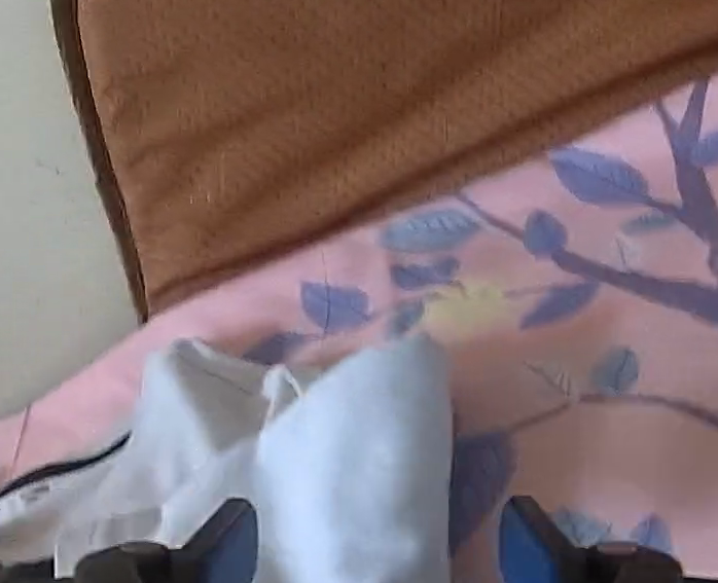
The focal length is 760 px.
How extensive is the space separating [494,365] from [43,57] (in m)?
0.228

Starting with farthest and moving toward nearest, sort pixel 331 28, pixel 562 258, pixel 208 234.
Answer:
pixel 208 234 > pixel 331 28 > pixel 562 258

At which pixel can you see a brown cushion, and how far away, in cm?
(454,13), 29.6 cm

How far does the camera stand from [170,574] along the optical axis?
0.095 m

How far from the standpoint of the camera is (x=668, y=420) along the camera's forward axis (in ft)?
0.626

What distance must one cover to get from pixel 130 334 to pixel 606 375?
0.260 meters

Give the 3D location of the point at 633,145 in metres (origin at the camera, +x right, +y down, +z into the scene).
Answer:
(0.110, -0.060, 0.293)

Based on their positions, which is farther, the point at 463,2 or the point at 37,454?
the point at 37,454

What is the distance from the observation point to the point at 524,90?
314mm

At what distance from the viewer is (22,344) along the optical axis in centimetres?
38.8

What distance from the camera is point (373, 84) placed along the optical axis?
31.0cm

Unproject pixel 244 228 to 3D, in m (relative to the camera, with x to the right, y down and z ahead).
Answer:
(-0.051, -0.028, 0.343)

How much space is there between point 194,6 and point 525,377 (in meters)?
0.191

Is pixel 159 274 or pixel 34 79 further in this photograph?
pixel 159 274

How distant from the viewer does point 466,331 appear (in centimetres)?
25.9

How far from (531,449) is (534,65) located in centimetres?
17.5

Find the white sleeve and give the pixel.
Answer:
(361, 497)

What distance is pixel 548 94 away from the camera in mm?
314

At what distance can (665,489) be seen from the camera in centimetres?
17.4
